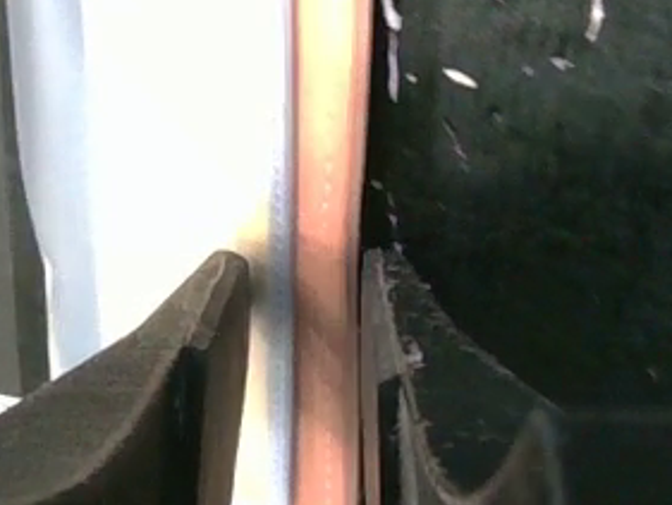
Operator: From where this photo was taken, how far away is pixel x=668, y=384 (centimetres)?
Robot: 14.1 cm
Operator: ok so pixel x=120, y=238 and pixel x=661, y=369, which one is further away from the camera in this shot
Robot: pixel x=120, y=238
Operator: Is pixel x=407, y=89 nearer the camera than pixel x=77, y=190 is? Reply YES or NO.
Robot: YES
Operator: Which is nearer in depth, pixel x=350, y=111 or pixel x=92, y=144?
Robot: pixel x=350, y=111
